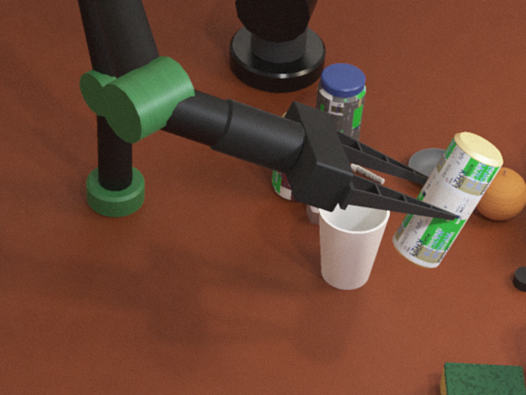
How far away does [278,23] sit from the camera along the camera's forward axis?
79.71 inches

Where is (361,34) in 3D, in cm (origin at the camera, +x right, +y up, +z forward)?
(15.1, 25.1, 221.7)

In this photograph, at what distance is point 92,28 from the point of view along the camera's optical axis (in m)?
1.720

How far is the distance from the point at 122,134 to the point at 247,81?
2.708ft

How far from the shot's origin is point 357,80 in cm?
193.8

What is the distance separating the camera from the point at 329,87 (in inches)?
75.84

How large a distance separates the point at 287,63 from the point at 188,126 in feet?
2.706

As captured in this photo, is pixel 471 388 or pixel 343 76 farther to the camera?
pixel 343 76

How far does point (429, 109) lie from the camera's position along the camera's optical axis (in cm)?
209.2

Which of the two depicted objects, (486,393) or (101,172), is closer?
(486,393)

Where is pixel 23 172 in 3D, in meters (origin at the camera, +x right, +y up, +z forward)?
(-0.324, 0.034, 1.943)

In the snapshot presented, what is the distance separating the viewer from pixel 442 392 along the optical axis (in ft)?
5.544

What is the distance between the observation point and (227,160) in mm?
1986

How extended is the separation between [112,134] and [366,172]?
0.372m

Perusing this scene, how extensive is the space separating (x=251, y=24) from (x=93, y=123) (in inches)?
10.40

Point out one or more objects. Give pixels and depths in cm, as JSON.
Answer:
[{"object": "cup", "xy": [350, 248], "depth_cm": 175.5}, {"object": "bolt", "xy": [367, 174], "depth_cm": 197.0}]

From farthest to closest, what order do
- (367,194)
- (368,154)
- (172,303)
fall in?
(172,303) > (368,154) > (367,194)

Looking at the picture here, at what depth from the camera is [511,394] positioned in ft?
5.443
